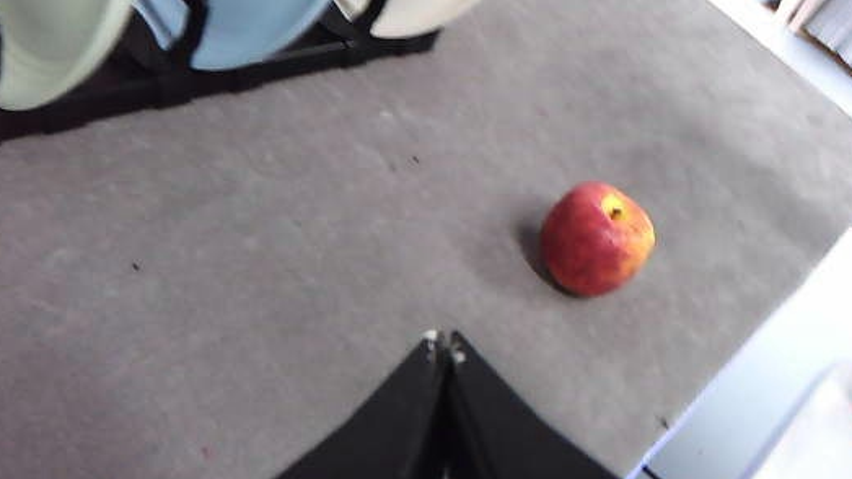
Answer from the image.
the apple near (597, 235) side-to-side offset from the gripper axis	Right 0.097 m
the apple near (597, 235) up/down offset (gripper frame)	Down 0.109 m
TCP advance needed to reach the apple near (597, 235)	0.319 m
